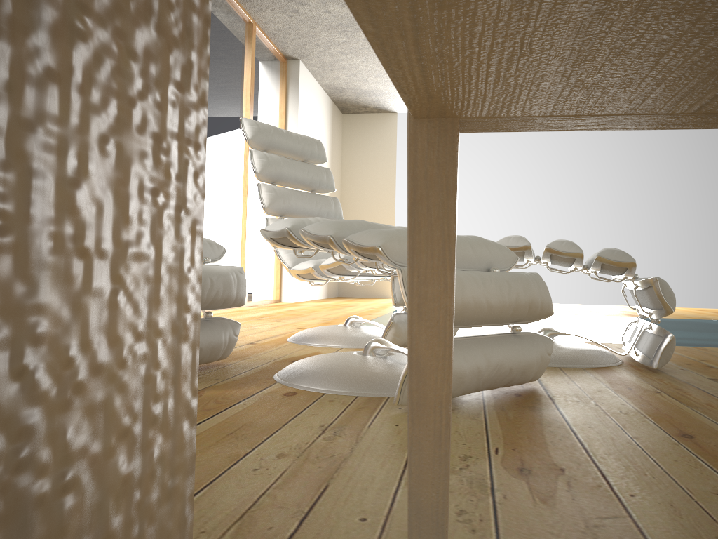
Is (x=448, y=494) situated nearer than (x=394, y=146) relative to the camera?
Yes

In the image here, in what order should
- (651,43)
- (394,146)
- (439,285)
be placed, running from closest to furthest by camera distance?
(651,43) → (439,285) → (394,146)

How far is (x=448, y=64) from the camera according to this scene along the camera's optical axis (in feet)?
1.04

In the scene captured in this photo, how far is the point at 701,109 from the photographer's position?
387mm

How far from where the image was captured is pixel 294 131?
20.5 feet

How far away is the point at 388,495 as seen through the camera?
79cm

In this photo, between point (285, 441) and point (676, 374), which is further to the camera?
point (676, 374)

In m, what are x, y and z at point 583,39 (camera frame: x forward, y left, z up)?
(0.28, -0.10, 0.09)

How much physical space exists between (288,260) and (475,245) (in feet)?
3.68

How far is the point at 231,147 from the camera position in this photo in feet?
16.2

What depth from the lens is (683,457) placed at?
100 cm

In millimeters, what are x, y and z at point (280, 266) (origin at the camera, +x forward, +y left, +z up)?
(6191, 779, -154)

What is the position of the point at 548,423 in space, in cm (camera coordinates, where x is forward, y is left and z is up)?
(122, -37, -34)

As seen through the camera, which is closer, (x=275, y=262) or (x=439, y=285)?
(x=439, y=285)

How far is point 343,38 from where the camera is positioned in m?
5.70

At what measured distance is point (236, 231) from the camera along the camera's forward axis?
5072mm

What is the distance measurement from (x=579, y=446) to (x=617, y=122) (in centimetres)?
79

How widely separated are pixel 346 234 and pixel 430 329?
1.06m

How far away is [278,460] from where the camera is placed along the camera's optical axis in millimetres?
936

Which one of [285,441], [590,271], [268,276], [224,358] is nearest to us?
[285,441]

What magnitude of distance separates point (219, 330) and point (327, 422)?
715mm

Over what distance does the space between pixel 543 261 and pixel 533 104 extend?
182 centimetres

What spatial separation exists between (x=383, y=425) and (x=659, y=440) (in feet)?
1.62
